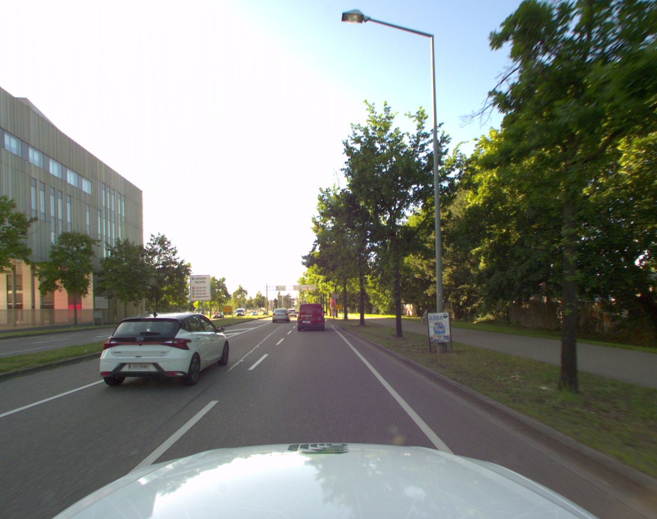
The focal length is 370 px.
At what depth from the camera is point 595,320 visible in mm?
20919

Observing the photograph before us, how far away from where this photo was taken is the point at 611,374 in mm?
6799

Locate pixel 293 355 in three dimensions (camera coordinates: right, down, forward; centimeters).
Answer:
(-112, 296, 1106)

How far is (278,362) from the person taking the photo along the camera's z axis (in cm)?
978

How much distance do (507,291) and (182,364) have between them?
52.6ft

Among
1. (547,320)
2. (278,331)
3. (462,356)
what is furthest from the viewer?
(547,320)

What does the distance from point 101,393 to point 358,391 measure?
4595 millimetres

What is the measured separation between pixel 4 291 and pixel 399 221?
56548mm

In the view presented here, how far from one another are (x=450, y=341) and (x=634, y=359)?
5.61m

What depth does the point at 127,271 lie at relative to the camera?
4345cm

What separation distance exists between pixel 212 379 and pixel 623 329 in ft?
69.0

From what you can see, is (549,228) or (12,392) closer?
(12,392)

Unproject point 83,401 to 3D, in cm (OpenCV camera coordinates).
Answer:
(-406, 231, 564)

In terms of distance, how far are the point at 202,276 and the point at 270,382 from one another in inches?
892

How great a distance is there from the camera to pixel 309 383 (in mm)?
6968

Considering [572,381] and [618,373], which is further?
[618,373]

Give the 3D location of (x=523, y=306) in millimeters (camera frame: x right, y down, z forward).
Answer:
(14493, 3527, 27750)

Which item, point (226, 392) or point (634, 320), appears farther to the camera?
point (634, 320)

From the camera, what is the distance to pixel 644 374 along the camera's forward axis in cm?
668

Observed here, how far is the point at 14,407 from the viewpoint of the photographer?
5323 millimetres

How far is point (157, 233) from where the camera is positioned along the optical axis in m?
53.7

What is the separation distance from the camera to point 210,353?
26.5ft

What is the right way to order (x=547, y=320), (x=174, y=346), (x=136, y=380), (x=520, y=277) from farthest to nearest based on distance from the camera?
(x=547, y=320), (x=520, y=277), (x=174, y=346), (x=136, y=380)
